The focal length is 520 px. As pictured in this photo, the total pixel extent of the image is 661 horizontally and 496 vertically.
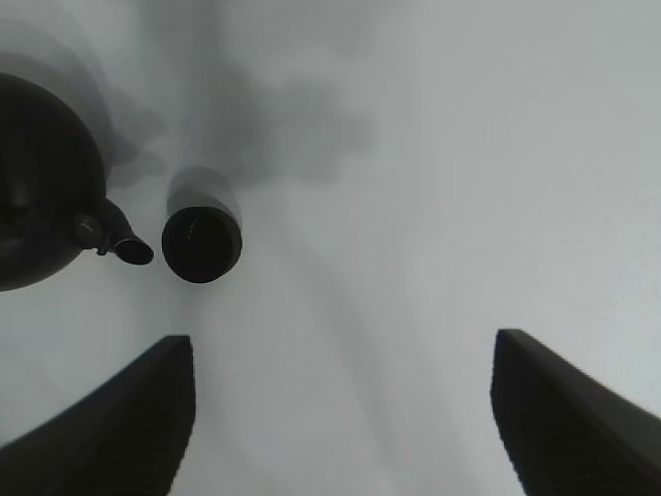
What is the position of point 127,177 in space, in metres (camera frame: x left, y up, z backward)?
(0.144, 0.037, -0.367)

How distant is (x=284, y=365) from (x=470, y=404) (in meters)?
0.132

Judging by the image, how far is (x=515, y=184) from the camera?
0.331 m

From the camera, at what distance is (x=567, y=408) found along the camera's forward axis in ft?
0.283

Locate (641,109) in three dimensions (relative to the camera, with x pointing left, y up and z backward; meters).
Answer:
(-0.187, 0.073, -0.315)

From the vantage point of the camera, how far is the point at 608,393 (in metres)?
0.086

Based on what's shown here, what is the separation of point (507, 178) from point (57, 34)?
12.48 inches

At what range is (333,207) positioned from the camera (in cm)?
35.0

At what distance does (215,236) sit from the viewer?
13.63 inches

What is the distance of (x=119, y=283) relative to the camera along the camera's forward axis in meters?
0.380

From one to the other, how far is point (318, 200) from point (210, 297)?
10.6 centimetres

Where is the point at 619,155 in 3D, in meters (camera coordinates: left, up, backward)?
(-0.177, 0.046, -0.320)

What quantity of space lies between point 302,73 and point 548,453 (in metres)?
0.290

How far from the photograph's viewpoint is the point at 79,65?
1.176ft

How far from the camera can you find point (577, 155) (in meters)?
0.324

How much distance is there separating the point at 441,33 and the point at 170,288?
0.253 meters

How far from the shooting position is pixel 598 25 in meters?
0.311
